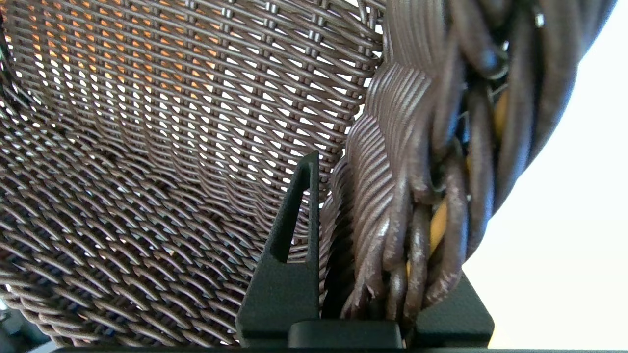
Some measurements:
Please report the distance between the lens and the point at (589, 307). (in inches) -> 14.2 inches.
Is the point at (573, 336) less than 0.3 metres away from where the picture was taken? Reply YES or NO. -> NO
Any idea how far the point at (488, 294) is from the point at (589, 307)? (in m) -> Around 0.101 metres.
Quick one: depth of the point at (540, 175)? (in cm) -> Looks like 33.0 centimetres.
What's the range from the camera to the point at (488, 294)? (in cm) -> 40.0 centimetres, roughly.
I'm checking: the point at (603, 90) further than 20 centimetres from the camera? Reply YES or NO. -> YES
